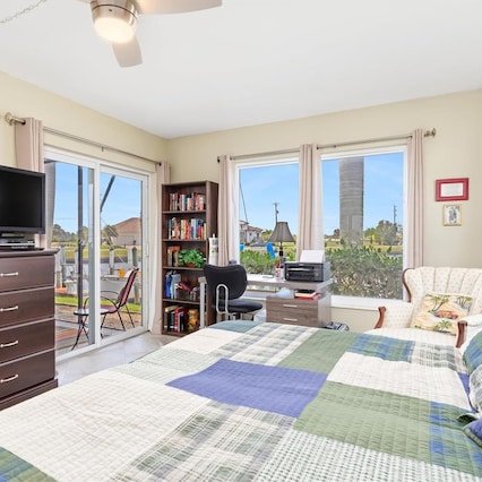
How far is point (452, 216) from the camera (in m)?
3.609
